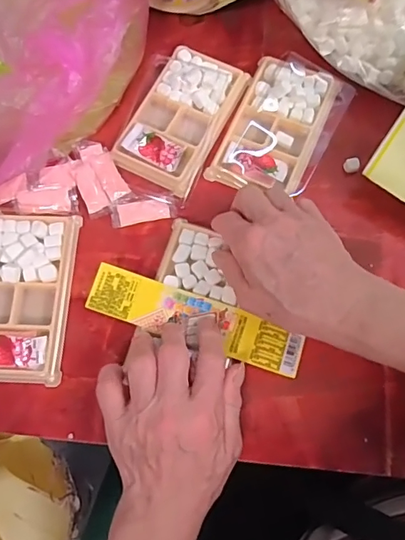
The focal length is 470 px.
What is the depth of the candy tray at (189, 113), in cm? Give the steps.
Edge pixels: (213, 58), (146, 180)
True size ≈ 12.6 cm
Apparent size = √((213 - 146)² + (180 - 58)²) = 139 px
Depth = focal length · true size / apparent size = 470 · 12.6 / 139 = 42.6 cm
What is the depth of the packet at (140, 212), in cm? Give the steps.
Edge pixels: (110, 213), (178, 200)
True size ≈ 5.9 cm
Apparent size = √((178 - 110)² + (213 - 200)²) = 69 px
Depth = focal length · true size / apparent size = 470 · 5.9 / 69 = 40.2 cm
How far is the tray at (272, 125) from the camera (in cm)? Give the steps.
Edge pixels: (291, 62), (237, 189)
True size ≈ 12.4 cm
Apparent size = √((291 - 237)² + (189 - 62)²) = 138 px
Depth = focal length · true size / apparent size = 470 · 12.4 / 138 = 42.2 cm
